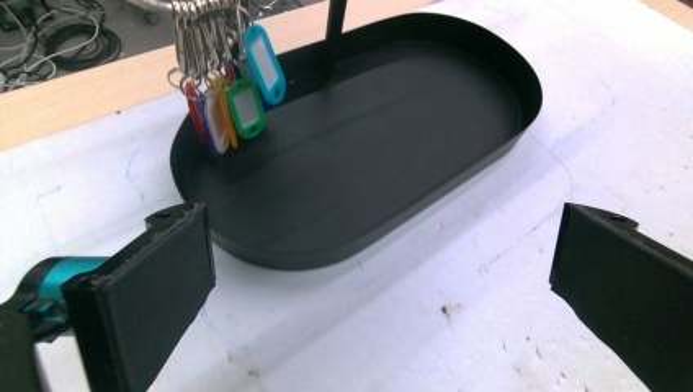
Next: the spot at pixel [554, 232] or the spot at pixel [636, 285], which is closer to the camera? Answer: The spot at pixel [636, 285] is nearer the lens.
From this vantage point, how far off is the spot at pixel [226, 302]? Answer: Around 0.201 metres.
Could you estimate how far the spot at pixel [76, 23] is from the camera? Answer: It's about 1.227 metres away.
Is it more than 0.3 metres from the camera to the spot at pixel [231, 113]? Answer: no
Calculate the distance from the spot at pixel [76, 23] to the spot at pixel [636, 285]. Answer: That's roughly 1.650 metres.
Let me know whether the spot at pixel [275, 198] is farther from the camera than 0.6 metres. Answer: no
